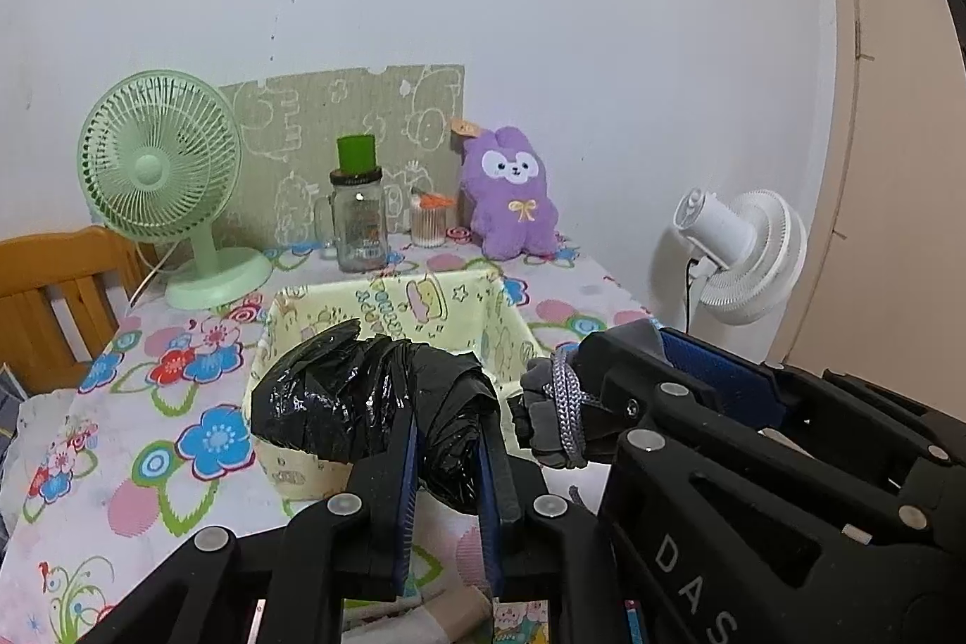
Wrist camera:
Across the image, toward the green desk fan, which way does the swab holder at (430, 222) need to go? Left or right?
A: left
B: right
A
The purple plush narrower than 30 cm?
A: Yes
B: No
A
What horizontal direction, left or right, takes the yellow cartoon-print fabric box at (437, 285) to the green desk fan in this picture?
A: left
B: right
A
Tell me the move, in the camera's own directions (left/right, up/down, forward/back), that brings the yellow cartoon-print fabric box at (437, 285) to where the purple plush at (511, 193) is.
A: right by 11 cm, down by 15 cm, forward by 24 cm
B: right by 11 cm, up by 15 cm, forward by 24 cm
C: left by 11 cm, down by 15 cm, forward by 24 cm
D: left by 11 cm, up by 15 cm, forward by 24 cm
B
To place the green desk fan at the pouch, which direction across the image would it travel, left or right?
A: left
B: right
B
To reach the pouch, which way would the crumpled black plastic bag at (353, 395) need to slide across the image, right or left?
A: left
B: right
B
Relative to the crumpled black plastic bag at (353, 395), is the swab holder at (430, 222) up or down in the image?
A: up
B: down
A
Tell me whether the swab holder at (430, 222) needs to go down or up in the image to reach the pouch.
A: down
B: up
A
